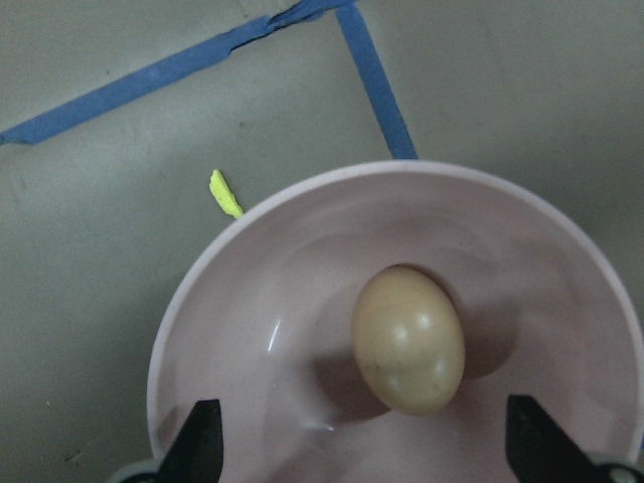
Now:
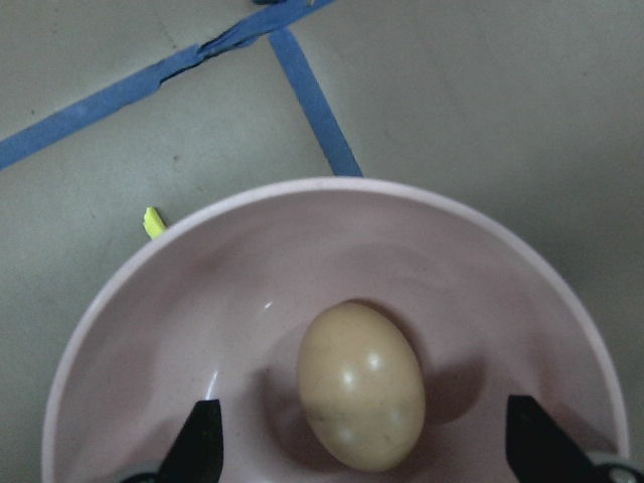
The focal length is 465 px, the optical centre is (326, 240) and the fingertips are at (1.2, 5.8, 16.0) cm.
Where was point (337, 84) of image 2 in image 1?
[398, 61]
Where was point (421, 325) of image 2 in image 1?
[462, 289]
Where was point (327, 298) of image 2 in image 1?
[377, 262]
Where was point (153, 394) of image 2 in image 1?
[223, 341]
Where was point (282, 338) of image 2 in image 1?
[333, 297]
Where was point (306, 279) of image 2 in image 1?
[359, 245]
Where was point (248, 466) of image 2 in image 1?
[295, 407]
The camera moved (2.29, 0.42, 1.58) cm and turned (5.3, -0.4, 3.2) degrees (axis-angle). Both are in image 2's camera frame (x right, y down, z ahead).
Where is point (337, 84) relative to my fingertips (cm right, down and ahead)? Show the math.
In image 1: (398, 61)
Lens distortion: small
With the camera's turn undone = (398, 61) rotated by (-5.3, 0.4, -3.2) degrees = (390, 105)
Shift in x = 390 - 337 = 53 px
Pixels from centre = 390 - 326 = 64 px
Depth = (focal length * move right - pixels from centre * move ahead) / shift = (465 * 2.29 - 64 * 1.58) / 53 = (1064.85 - 101.12) / 53 = 963.73 / 53 = 18.2 cm
Right of the camera = (x - centre x) * depth / focal length = (337 - 326) * 18.2 / 465 = 0.4 cm
Down from the camera = (y - centre y) * depth / focal length = (84 - 240) * 18.2 / 465 = -6.1 cm
From the fingertips = (right, down, depth) - fingertips = (0.4, -6.1, 18.2) - (1.2, 5.8, 16.0) = (-0.8, -11.9, 2.2) cm
Is that point where the fingertips would close? no
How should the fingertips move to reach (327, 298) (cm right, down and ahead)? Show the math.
In image 1: (377, 262)
Lens distortion: small
With the camera's turn undone = (377, 262) rotated by (-5.3, 0.4, -3.2) degrees = (383, 302)
Shift in x = 383 - 327 = 56 px
Pixels from centre = 383 - 326 = 57 px
Depth = (focal length * move right - pixels from centre * move ahead) / shift = (465 * 2.29 - 57 * 1.58) / 56 = (1064.85 - 90.06) / 56 = 974.79 / 56 = 17.4 cm
Right of the camera = (x - centre x) * depth / focal length = (327 - 326) * 17.4 / 465 = 0.0 cm
Down from the camera = (y - centre y) * depth / focal length = (298 - 240) * 17.4 / 465 = 2.2 cm
From the fingertips = (right, down, depth) - fingertips = (0.0, 2.2, 17.4) - (1.2, 5.8, 16.0) = (-1.2, -3.6, 1.4) cm
Is that point where the fingertips would close? no
